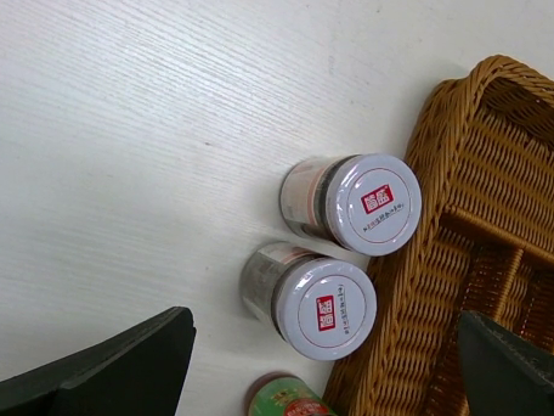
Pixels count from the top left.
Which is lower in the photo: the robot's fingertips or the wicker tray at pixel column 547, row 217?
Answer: The robot's fingertips are lower in the photo.
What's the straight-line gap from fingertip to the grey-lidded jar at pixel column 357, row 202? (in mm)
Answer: Close to 140 millimetres.
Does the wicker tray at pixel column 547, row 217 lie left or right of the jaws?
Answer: Right, no doubt.
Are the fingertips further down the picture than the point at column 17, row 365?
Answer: No.
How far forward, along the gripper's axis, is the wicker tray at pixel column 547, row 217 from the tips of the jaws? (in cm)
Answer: 25.9 centimetres more.
